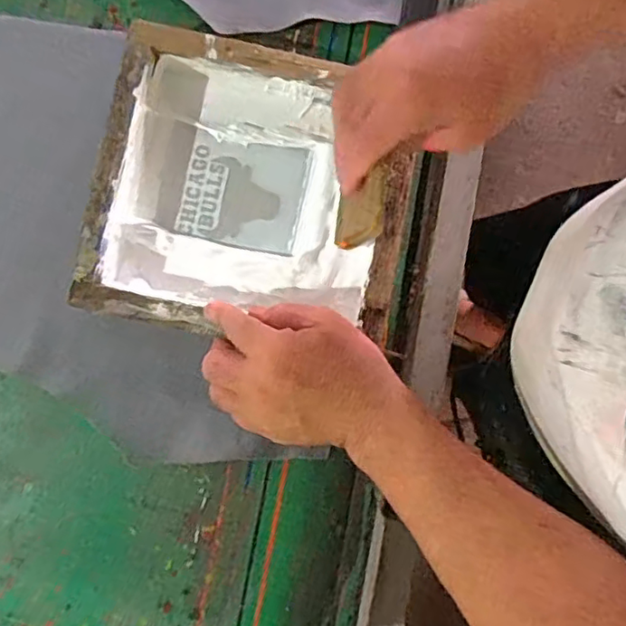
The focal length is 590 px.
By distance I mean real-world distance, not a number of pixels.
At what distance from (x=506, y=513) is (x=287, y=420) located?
0.157 m

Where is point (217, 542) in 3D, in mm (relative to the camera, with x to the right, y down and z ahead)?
(-80, 193, 512)

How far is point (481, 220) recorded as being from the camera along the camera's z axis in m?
0.785

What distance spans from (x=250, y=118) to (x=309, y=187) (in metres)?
0.085

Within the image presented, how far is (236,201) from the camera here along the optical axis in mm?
521

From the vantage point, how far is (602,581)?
35.5cm

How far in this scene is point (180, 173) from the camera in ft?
1.771

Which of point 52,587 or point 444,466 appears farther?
point 52,587

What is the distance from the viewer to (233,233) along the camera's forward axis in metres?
0.519

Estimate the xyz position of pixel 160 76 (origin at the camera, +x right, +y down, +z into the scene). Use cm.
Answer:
(-13.3, -20.8, 51.1)

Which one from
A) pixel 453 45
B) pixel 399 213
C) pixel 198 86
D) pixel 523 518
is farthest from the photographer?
pixel 198 86

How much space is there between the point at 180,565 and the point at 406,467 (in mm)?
236

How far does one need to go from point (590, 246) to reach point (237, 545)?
14.45 inches

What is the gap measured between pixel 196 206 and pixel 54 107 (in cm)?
15.6

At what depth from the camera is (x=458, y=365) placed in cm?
61.6

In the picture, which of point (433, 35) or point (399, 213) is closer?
point (433, 35)

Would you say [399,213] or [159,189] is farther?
[159,189]

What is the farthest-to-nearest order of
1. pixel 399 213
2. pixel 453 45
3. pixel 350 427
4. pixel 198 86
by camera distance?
pixel 198 86, pixel 399 213, pixel 350 427, pixel 453 45

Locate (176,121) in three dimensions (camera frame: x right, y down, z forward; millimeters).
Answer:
(-122, -172, 525)

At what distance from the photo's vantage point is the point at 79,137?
0.525m

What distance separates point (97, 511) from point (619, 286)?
445mm

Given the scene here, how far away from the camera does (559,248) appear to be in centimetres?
43.5

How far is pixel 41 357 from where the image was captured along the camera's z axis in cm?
51.6
